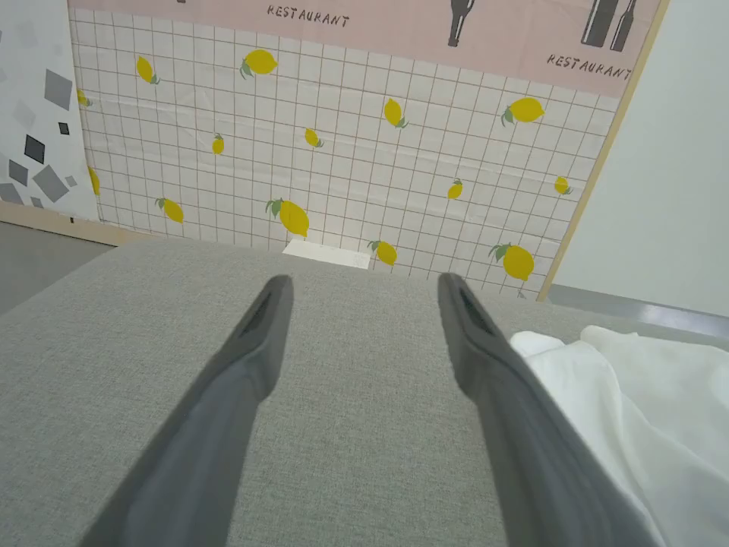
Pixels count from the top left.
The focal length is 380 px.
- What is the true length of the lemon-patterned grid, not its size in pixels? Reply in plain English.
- I'd guess 126.1 centimetres.
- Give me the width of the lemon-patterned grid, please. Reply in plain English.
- Approximately 46.9 centimetres.
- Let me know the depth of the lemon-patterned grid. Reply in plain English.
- I'd say 93.4 centimetres.
